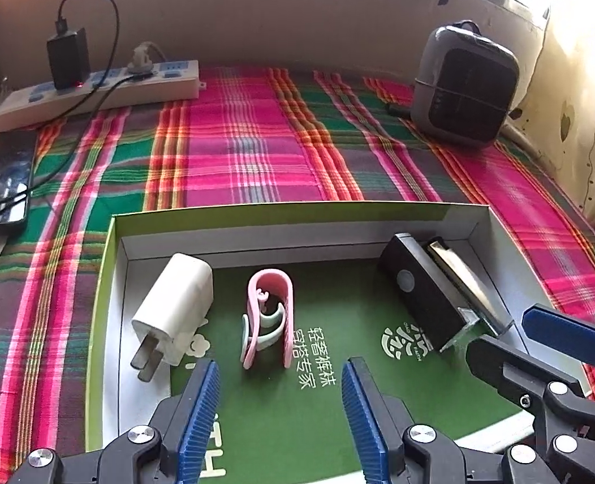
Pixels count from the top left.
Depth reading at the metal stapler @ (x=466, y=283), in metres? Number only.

0.198

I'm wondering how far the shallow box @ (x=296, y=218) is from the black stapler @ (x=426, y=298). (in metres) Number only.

0.083

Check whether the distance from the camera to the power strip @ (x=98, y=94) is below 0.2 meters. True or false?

False

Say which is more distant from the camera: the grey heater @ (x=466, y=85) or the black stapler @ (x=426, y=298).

grey heater

